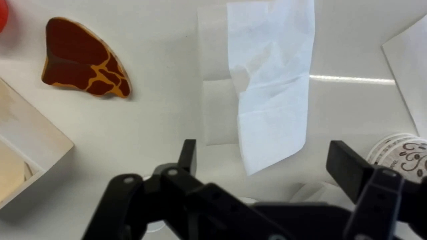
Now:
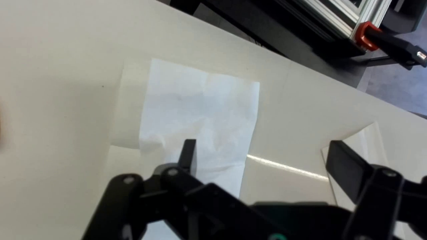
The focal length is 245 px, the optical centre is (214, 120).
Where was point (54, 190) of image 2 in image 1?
[176, 119]
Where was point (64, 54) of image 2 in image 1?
[155, 19]
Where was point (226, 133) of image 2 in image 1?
[290, 50]
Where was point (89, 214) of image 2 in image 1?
[201, 132]
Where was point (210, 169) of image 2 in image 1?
[282, 82]
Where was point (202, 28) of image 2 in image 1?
out of view
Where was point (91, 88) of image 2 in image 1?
[180, 40]
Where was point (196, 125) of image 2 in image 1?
[266, 49]
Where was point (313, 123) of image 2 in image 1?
[371, 21]
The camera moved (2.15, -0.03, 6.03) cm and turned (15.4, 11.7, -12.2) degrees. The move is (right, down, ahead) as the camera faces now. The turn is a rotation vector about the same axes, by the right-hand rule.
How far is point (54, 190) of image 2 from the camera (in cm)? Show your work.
In image 1: (176, 119)
Lens distortion: small
Corrected for the turn = (176, 119) rotated by (-15.4, -11.7, 12.2) degrees = (114, 173)
Shift in x = 114 − 54 = 60 px
Pixels from centre = 114 − 214 = -100 px
Depth = (focal length × move right − pixels from centre × move ahead) ÷ shift = (245 × 2.15 − (-100) × 6.03) ÷ 60 = (526.75 − (-603)) ÷ 60 = 1129.75 ÷ 60 = 18.8 cm
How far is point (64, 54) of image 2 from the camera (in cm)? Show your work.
In image 1: (155, 19)
Lens distortion: small
Corrected for the turn = (155, 19) rotated by (-15.4, -11.7, 12.2) degrees = (122, 71)
Shift in x = 122 − 64 = 58 px
Pixels from centre = 122 − 214 = -92 px
Depth = (focal length × move right − pixels from centre × move ahead) ÷ shift = (245 × 2.15 − (-92) × 6.03) ÷ 58 = (526.75 − (-554.76)) ÷ 58 = 1081.51 ÷ 58 = 18.6 cm
